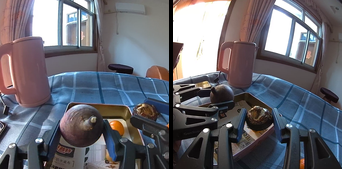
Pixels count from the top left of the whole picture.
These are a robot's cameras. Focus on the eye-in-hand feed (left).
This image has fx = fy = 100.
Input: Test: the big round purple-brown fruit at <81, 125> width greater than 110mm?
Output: No
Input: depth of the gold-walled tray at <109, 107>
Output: 226mm
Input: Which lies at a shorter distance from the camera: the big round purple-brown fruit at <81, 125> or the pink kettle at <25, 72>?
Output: The big round purple-brown fruit
